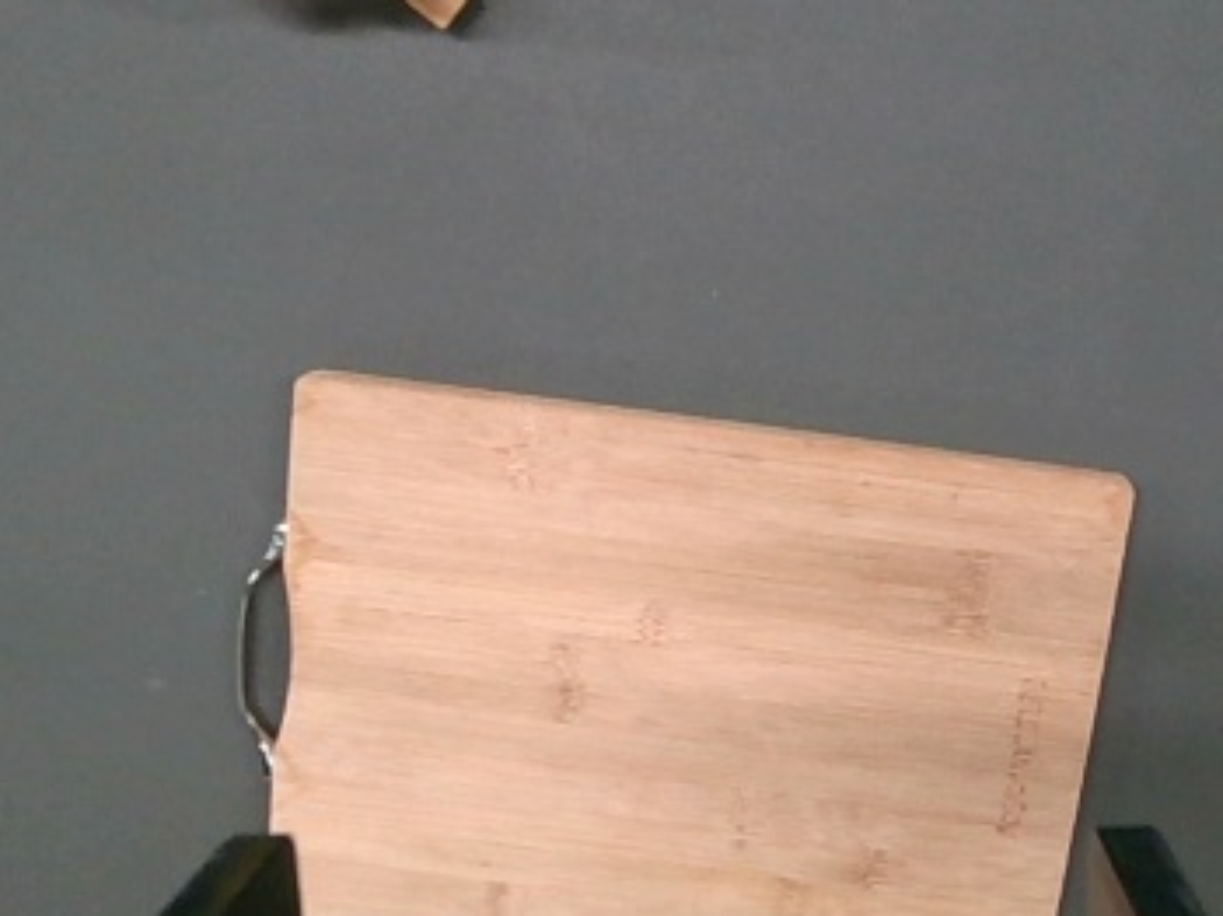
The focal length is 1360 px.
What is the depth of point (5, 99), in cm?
52.6
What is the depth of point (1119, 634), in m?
0.55
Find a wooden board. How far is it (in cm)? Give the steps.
Location: (672, 697)
Edges: (294, 648), (1084, 751)
Size in the image = √((1084 - 294)² + (751 - 648)²) = 797 px
Actual size ≈ 32.4 cm
Depth = focal length · actual size / size in the image = 1360 · 32.4 / 797 = 55.3 cm
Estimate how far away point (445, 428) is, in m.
0.53
